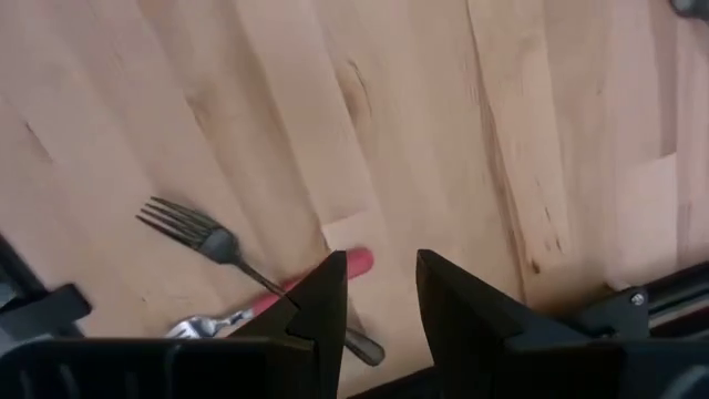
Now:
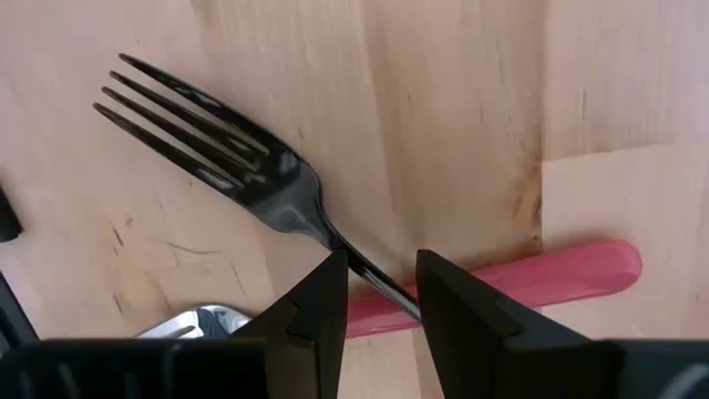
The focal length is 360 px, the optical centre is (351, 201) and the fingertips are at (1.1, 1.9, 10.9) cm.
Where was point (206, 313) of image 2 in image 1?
[191, 321]
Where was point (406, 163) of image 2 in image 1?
[265, 234]
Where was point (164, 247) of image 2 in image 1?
[168, 299]
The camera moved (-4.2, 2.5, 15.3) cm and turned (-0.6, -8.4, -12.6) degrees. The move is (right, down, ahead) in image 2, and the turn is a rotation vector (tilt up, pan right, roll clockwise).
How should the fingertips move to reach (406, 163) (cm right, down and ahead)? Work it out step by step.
Same point in image 1: (265, 234)
Lens distortion: small
Without the rotation = (265, 234) rotated by (0.6, 8.4, 12.6) degrees = (314, 216)
Disparity in x = 314 − 406 = -92 px
Pixels from centre = 314 − 351 = -37 px
Depth = (focal length × move right − pixels from centre × move ahead) ÷ disparity = (360 × (-4.2) − (-37) × 15.3) ÷ (-92) = (-1512 − (-566.1)) ÷ (-92) = -945.9 ÷ (-92) = 10.3 cm
Right of the camera = (x − centre x) × depth ÷ focal length = (406 − 351) × 10.3 ÷ 360 = 1.6 cm
Down from the camera = (y − centre y) × depth ÷ focal length = (163 − 201) × 10.3 ÷ 360 = -1.1 cm
From the fingertips = (right, down, depth) − fingertips = (1.6, -1.1, 10.3) − (1.1, 1.9, 10.9) = (0.5, -3.0, -0.6) cm
Is that point where the fingertips would close? no
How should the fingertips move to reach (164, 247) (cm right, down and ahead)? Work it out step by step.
Same point in image 1: (168, 299)
Lens distortion: small
Without the rotation = (168, 299) rotated by (0.6, 8.4, 12.6) degrees = (215, 255)
Disparity in x = 215 − 164 = 51 px
Pixels from centre = 215 − 351 = -136 px
Depth = (focal length × move right − pixels from centre × move ahead) ÷ disparity = (360 × (-4.2) − (-136) × 15.3) ÷ 51 = (-1512 − (-2080.8)) ÷ 51 = 568.8 ÷ 51 = 11.2 cm
Right of the camera = (x − centre x) × depth ÷ focal length = (164 − 351) × 11.2 ÷ 360 = -5.8 cm
Down from the camera = (y − centre y) × depth ÷ focal length = (247 − 201) × 11.2 ÷ 360 = 1.4 cm
From the fingertips = (right, down, depth) − fingertips = (-5.8, 1.4, 11.2) − (1.1, 1.9, 10.9) = (-6.9, -0.5, 0.3) cm
Is that point where the fingertips would close? no
